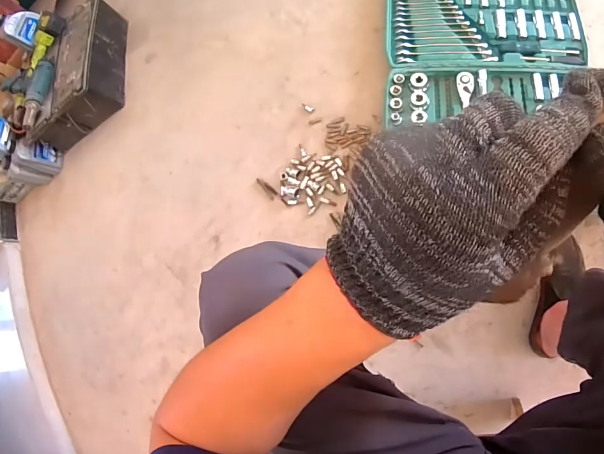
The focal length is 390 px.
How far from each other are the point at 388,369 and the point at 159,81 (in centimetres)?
99.1

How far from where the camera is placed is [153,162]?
1033 millimetres

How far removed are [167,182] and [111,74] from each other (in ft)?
1.397

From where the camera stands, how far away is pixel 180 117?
1.018 m

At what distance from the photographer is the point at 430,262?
0.147 m

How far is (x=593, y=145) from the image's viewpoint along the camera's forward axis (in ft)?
0.421

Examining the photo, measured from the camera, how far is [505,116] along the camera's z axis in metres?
0.143

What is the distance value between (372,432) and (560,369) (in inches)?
20.17

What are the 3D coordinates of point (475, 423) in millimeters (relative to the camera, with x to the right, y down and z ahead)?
(336, 421, 693)

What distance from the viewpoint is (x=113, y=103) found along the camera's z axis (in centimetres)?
107.7

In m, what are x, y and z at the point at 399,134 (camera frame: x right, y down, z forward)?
(0.044, -0.043, 0.175)

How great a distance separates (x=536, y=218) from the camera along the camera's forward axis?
151 millimetres

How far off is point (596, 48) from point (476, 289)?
889 millimetres

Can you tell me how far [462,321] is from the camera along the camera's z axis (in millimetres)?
716

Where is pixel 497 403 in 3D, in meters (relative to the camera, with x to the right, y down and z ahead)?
(0.370, 0.362, 0.660)

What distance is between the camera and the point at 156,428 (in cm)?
28.7
